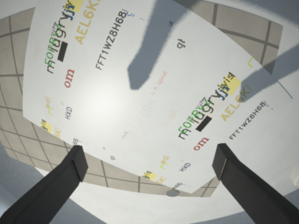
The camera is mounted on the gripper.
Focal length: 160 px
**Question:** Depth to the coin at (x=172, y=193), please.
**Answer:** 242 millimetres

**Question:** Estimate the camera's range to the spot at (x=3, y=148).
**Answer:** 1444 millimetres

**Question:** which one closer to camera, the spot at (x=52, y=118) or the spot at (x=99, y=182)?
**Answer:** the spot at (x=52, y=118)

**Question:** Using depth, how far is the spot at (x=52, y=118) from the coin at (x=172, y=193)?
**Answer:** 215 millimetres

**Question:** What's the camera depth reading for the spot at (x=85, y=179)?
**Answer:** 253 millimetres

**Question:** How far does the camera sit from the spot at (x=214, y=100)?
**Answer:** 151 millimetres

